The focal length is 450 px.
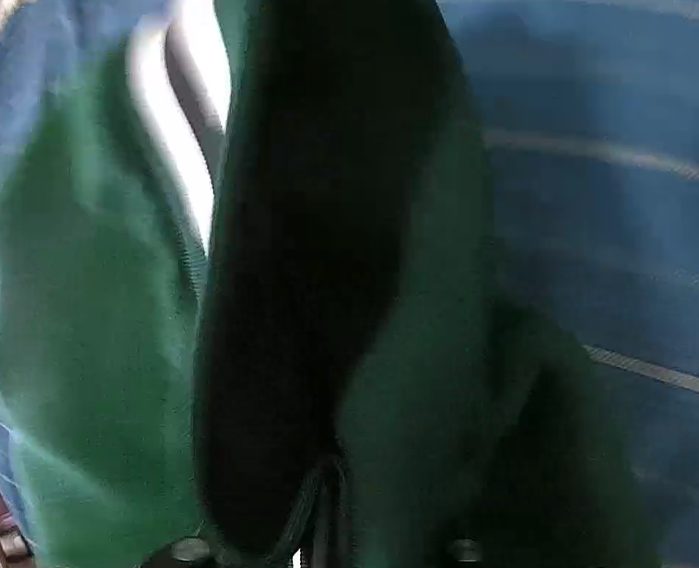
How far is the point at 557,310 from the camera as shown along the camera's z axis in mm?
166

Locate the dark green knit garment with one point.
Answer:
(88, 305)

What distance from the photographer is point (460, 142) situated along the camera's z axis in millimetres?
99

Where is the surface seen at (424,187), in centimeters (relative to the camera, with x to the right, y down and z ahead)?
(1.7, -2.2, 9.8)

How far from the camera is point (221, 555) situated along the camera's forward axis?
0.076 meters

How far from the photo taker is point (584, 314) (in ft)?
0.530

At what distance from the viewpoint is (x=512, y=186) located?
0.177 metres

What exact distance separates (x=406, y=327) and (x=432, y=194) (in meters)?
0.030

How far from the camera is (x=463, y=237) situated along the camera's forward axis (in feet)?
0.319

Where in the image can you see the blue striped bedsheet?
(696, 217)

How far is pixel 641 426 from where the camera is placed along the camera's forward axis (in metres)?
0.147

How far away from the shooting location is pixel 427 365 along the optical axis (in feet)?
0.303

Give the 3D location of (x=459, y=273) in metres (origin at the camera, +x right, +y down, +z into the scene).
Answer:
(0.024, -0.003, 0.096)
